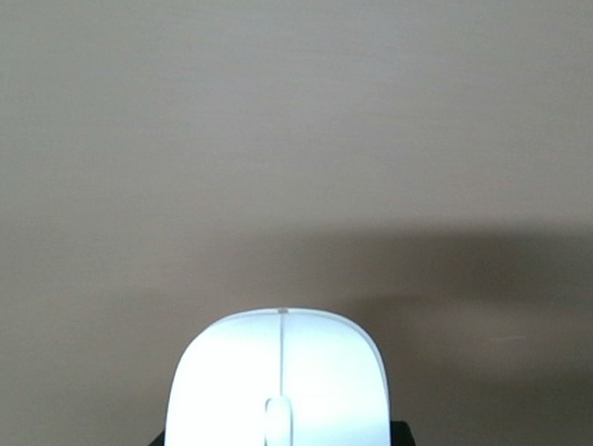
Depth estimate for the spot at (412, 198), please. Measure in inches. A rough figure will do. 9 in
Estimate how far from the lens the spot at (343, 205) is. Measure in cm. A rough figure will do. 22 cm
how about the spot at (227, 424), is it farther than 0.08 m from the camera Yes
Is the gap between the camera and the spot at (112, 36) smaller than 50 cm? Yes
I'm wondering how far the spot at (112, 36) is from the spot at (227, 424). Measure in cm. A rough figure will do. 17 cm
